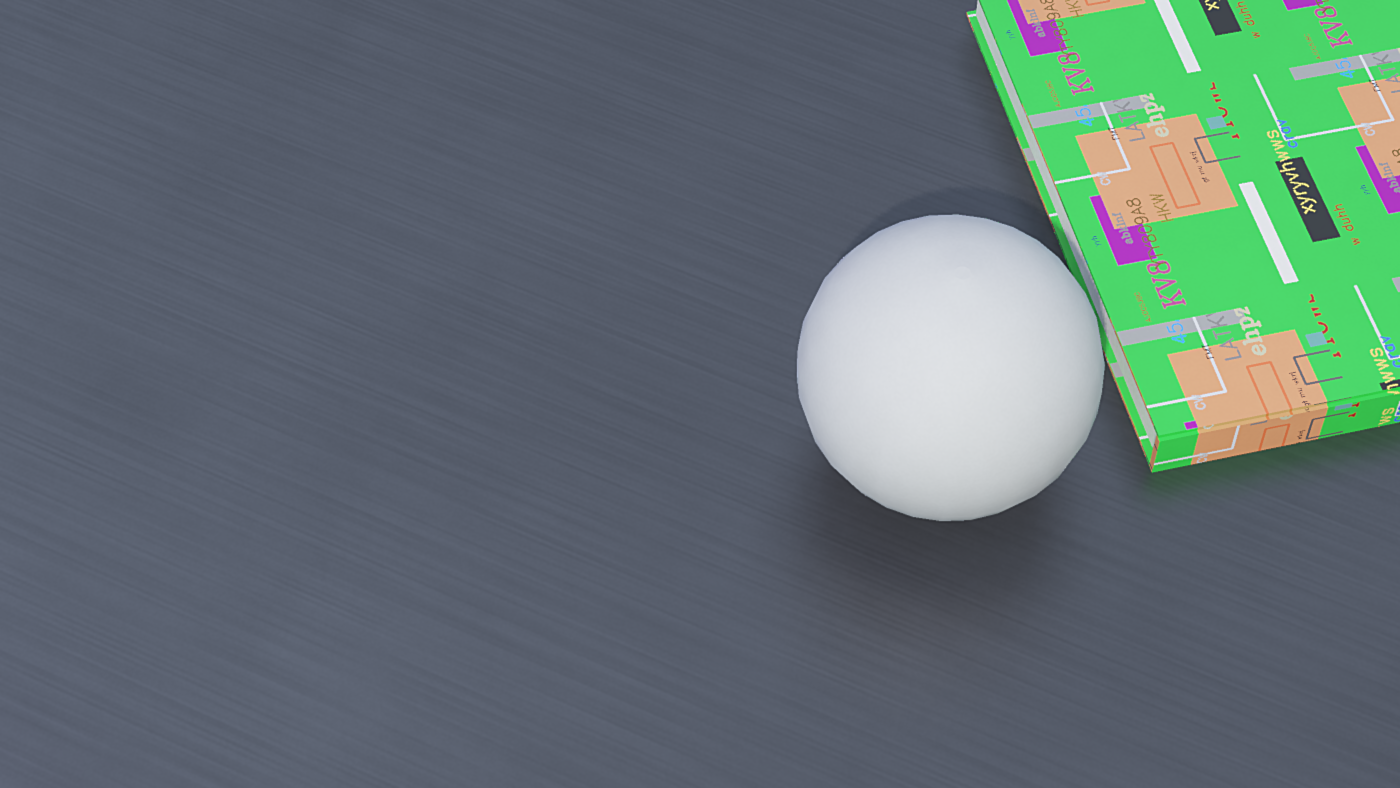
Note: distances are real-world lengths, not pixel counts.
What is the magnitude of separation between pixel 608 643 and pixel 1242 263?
175mm

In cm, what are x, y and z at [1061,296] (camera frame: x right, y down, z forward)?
(7.6, -2.1, 60.1)

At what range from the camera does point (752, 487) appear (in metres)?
0.643

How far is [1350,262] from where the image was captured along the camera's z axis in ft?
2.182

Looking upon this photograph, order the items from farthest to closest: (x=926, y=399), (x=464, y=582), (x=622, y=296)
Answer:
1. (x=622, y=296)
2. (x=464, y=582)
3. (x=926, y=399)

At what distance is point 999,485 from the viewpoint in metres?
0.602

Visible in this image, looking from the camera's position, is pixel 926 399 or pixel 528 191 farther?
pixel 528 191

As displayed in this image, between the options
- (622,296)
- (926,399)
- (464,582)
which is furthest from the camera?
(622,296)

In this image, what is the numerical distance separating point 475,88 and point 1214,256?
7.38 inches

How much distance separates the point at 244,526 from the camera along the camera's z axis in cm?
63.6

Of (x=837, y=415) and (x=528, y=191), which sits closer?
(x=837, y=415)

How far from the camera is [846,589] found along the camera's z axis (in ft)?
2.059

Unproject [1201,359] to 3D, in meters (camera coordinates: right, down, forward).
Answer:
(0.114, -0.008, 0.648)

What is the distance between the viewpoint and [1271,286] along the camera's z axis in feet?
2.168

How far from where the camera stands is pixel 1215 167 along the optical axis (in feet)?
2.236

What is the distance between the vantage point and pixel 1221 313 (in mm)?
656

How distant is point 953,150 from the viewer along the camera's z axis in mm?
702

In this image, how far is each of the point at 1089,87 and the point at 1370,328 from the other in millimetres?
94

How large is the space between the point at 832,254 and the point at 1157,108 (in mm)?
88

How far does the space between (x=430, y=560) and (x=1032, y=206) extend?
17.4cm

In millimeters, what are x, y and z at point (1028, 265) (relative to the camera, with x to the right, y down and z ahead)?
(69, -27, 601)

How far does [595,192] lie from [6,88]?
0.151 metres
